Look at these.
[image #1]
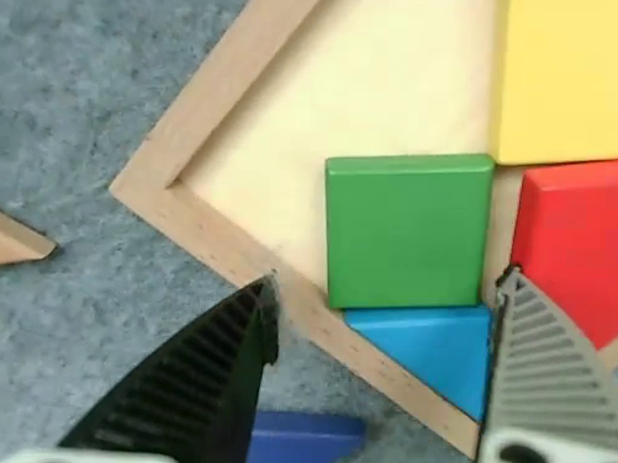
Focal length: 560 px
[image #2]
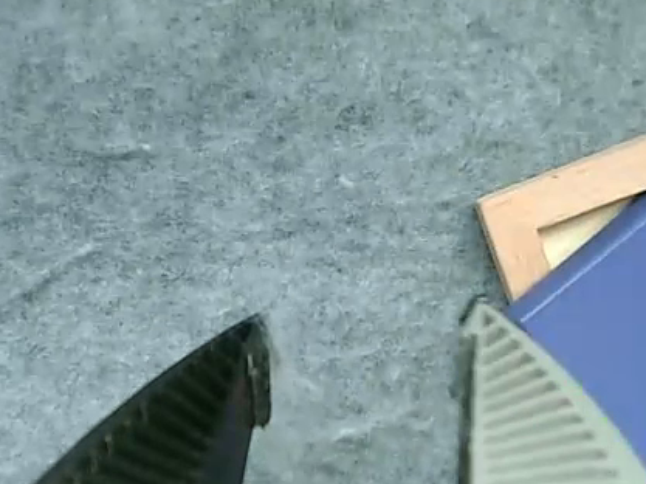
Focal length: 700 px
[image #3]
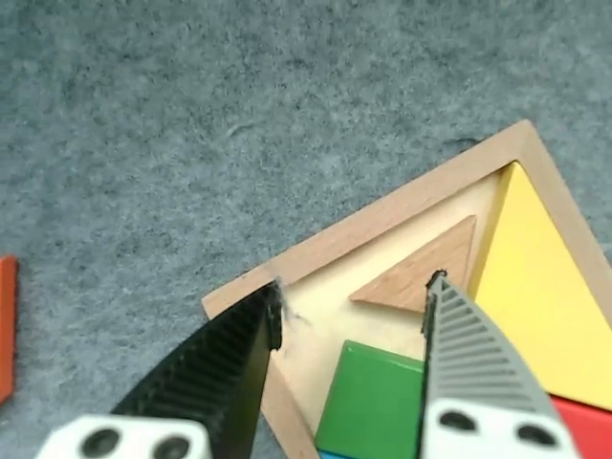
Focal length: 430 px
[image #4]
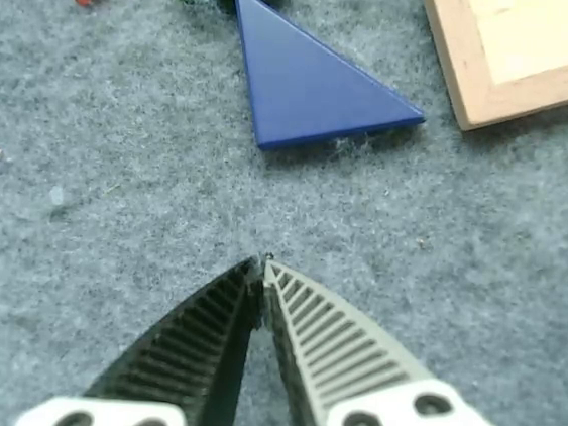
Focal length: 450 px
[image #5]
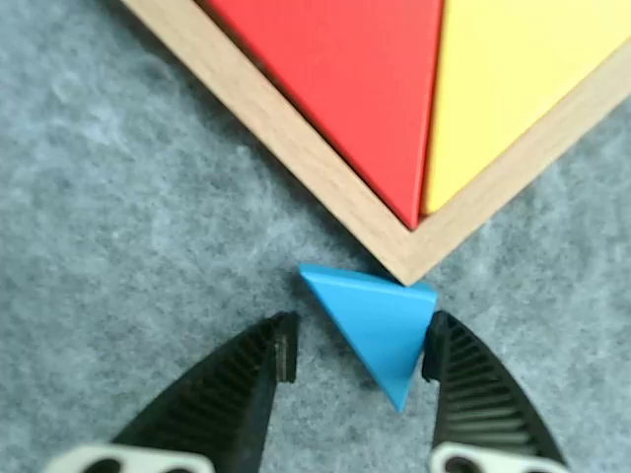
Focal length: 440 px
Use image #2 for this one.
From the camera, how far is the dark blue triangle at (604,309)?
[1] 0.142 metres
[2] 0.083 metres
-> 1
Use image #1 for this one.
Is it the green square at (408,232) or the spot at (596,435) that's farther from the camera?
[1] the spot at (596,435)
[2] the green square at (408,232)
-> 2
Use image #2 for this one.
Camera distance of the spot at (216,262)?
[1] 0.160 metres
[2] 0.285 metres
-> 1
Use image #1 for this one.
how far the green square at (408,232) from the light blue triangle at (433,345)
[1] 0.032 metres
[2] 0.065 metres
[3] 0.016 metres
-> 1
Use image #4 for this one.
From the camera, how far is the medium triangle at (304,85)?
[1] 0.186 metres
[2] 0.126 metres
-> 2
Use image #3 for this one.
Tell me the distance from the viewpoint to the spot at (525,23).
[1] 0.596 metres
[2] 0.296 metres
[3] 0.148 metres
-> 3
